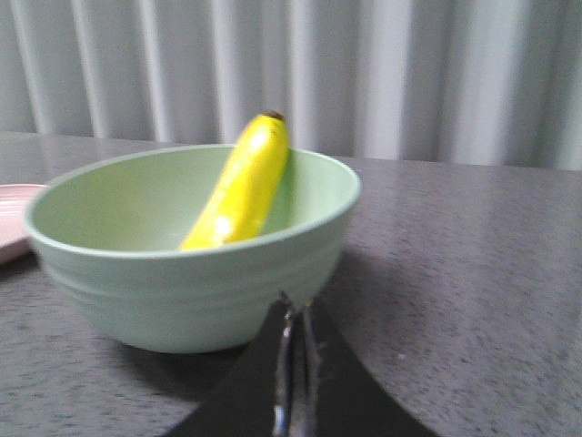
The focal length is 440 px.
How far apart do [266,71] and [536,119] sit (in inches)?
15.93

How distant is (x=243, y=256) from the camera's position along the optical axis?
0.642 ft

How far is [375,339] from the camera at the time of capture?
0.926 ft

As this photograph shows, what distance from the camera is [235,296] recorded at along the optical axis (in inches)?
8.15

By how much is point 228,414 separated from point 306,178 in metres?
0.280

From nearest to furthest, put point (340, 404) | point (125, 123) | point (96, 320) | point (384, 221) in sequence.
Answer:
point (340, 404) → point (96, 320) → point (384, 221) → point (125, 123)

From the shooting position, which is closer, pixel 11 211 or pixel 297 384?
pixel 297 384

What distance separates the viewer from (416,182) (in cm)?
56.3

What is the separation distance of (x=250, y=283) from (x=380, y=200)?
0.325 m

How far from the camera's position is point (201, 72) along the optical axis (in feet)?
2.505

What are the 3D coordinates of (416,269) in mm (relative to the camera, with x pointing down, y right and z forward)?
(49, 99, 360)

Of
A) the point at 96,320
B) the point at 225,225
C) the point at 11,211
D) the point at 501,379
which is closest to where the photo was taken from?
the point at 96,320

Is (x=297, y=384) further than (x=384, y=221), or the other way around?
(x=384, y=221)

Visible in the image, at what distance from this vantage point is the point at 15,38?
2.871 ft

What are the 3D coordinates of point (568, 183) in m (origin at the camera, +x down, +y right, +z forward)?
(-0.031, 0.331, 0.543)

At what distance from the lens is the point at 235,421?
65 millimetres

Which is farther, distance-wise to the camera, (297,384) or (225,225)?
(225,225)

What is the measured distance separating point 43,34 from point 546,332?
0.937m

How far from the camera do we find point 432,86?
2.088 ft

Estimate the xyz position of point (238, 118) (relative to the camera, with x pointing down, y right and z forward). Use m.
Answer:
(-0.153, -0.095, 0.756)

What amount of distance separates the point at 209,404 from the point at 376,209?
425 mm

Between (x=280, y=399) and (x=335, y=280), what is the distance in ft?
0.912

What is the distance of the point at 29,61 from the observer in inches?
33.55
